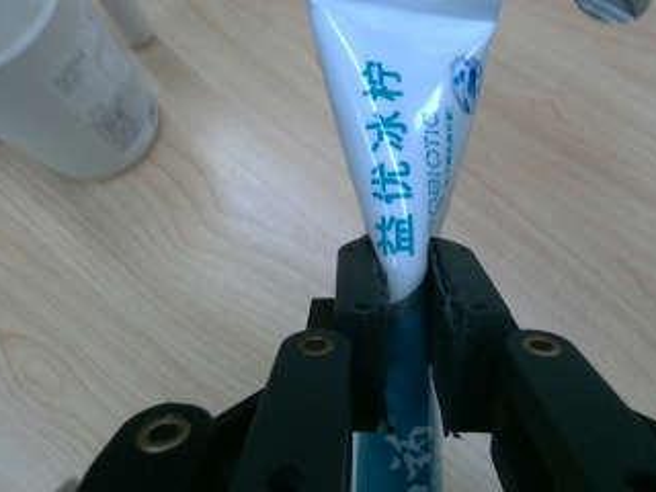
| range to the point at (628, 277) (centimeters) | 22 |
| white toothpaste tube position in the image | (411, 124) |
